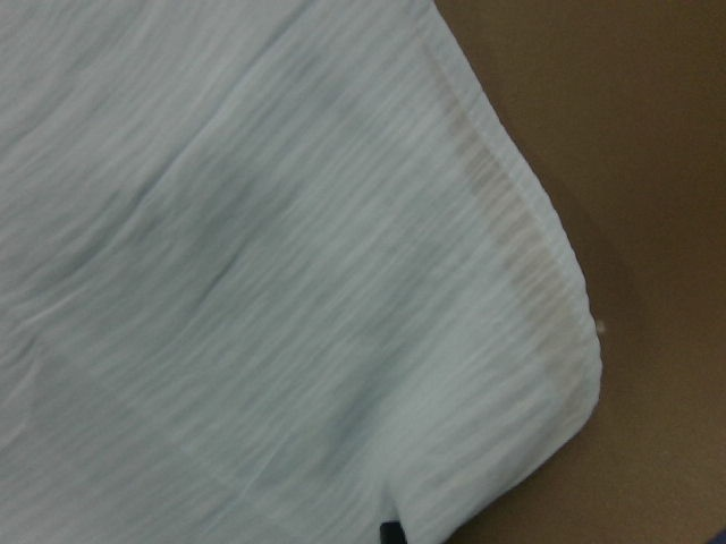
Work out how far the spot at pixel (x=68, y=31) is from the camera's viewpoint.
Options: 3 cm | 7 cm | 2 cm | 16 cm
16 cm
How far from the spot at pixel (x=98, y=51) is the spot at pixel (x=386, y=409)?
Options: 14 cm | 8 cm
14 cm
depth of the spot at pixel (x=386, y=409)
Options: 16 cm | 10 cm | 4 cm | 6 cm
16 cm
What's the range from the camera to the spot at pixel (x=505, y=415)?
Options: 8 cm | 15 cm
15 cm
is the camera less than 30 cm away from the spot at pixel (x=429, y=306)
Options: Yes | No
Yes
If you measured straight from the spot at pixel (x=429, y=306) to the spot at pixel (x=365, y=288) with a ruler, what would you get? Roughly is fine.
2 cm.
